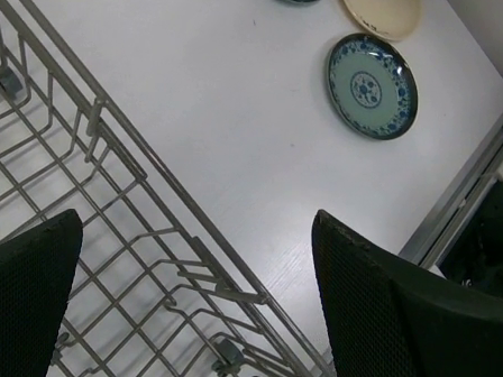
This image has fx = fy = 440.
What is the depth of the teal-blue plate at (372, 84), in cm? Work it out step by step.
Real size ~ 14.8 cm
Opposite edges: (340, 40), (402, 132)
Size in the image = sqrt((402 - 340)**2 + (132 - 40)**2) = 111 px
Distance = focal length * real size / size in the image = 440 * 14.8 / 111 = 58.7 cm
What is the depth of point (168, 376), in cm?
41.7
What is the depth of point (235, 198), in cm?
48.5
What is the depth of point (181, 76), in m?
0.493
